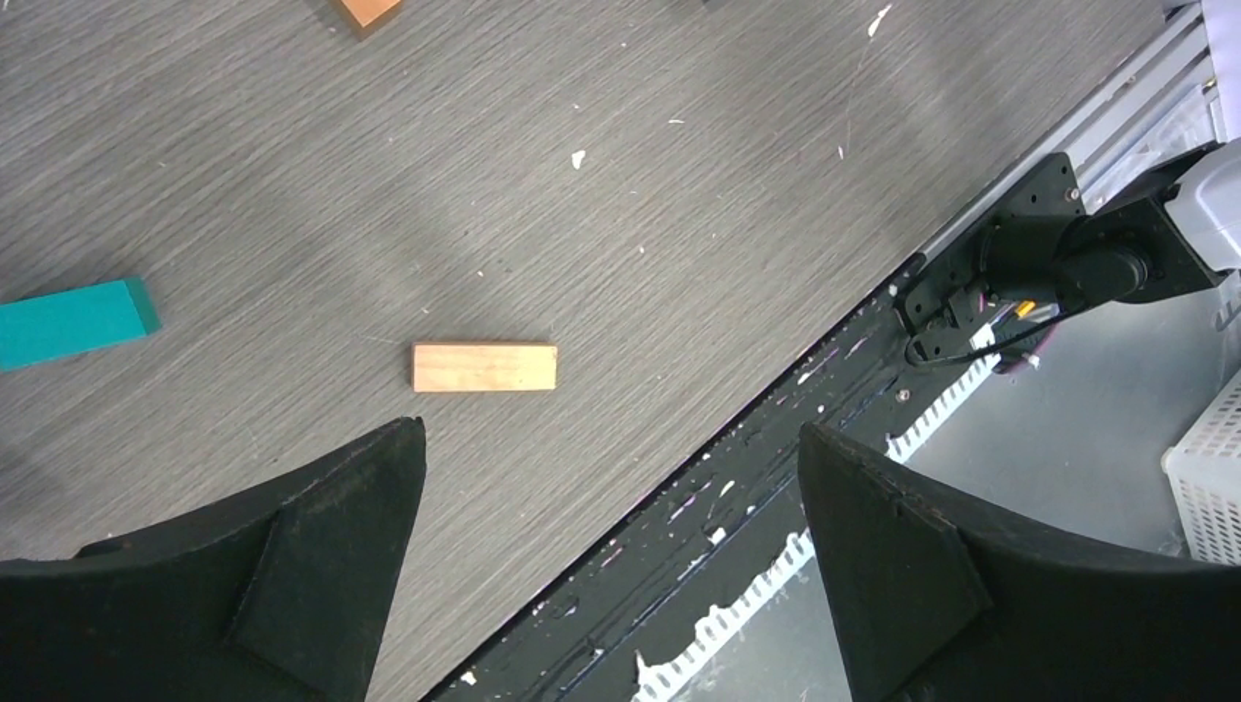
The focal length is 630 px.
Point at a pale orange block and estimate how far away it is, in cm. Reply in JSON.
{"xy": [454, 366], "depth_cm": 32.4}
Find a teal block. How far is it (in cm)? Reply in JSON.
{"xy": [70, 322], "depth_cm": 24.9}
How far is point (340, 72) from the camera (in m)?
0.294
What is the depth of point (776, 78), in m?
0.388
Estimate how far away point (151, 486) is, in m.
0.290
